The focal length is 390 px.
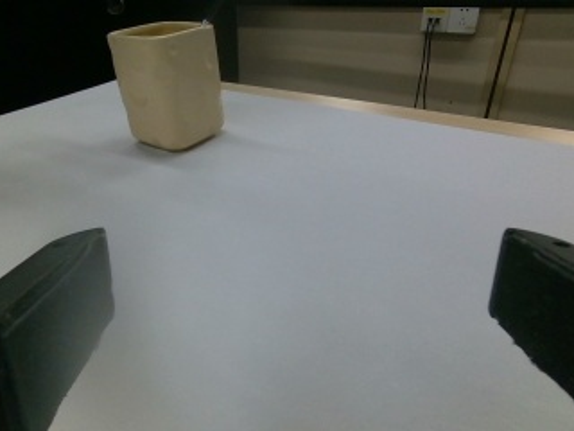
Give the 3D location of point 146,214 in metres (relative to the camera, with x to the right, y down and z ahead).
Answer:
(-0.109, -0.001, 0.295)

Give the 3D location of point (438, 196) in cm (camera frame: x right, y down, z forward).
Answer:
(11.5, -1.4, 30.4)

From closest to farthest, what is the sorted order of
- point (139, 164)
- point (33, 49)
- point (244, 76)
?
point (139, 164) < point (33, 49) < point (244, 76)

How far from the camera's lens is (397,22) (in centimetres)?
138.8

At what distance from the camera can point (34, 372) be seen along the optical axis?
0.06 meters

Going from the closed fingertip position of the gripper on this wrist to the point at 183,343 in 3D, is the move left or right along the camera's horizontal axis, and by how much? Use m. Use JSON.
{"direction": "left", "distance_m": 0.055}

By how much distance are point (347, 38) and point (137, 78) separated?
1.33m

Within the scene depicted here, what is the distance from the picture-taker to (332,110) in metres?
0.47

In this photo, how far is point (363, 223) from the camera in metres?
0.28

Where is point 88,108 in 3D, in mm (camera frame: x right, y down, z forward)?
(-277, -149, 528)

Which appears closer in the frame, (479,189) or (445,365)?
(445,365)

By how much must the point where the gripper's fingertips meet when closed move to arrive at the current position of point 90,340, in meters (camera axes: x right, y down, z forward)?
(-0.042, 0.019, -0.036)

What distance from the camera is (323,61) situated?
1.59 meters

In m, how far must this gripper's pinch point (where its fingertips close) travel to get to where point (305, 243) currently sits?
0.15

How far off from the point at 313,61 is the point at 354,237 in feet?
4.91

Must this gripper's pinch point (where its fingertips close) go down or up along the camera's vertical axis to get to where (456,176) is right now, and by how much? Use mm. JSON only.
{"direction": "up", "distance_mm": 38}

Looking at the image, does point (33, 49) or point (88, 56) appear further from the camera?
point (88, 56)

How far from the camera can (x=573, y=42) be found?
3.955 ft

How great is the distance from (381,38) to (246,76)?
64.6 cm

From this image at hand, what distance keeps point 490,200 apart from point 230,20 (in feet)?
3.85

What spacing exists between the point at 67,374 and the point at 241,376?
0.12 m

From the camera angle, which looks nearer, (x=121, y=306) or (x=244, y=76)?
(x=121, y=306)

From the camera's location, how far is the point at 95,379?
17.8cm

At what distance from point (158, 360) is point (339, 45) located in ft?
5.08

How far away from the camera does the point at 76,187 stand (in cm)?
33.3

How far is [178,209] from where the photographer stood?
0.986 ft

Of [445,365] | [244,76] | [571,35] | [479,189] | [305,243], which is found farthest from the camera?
[244,76]
